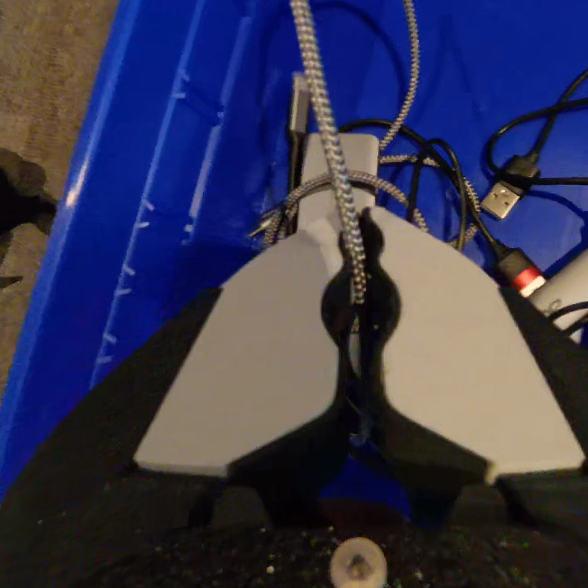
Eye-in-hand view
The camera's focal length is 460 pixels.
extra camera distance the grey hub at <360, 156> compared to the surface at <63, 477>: 12.2 cm
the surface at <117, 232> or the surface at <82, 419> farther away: The surface at <117, 232>
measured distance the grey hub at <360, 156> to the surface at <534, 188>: 8.1 cm
